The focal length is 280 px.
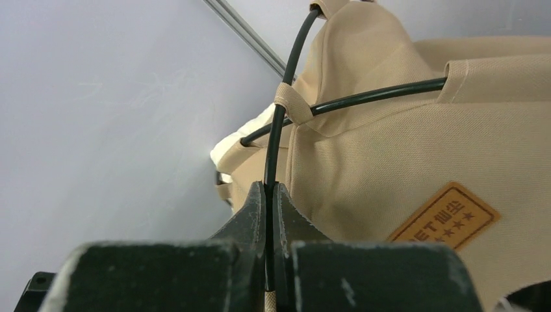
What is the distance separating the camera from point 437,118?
0.534 feet

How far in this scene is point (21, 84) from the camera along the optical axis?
0.51m

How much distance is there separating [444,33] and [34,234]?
88.9 centimetres

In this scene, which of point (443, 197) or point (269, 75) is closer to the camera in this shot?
point (443, 197)

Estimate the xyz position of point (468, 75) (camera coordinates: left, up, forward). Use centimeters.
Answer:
(-10.5, 4.4, 15.1)

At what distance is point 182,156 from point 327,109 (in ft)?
2.11

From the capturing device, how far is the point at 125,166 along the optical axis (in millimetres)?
658

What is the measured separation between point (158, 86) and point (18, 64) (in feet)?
0.81

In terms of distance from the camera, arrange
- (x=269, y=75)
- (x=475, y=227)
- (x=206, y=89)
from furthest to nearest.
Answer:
(x=269, y=75)
(x=206, y=89)
(x=475, y=227)

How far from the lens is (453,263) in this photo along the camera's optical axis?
0.109 ft

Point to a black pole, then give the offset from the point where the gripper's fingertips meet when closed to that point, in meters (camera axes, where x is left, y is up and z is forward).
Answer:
(275, 143), offset (-0.003, 0.024, -0.008)

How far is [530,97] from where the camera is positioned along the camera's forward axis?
0.509ft

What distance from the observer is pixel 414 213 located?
0.542ft

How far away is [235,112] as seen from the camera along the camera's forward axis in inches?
32.37

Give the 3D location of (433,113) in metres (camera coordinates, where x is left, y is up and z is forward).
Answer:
(-0.093, 0.025, 0.163)

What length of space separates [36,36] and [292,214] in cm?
65.5

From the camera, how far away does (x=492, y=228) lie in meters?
0.16

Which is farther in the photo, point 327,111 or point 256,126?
point 256,126
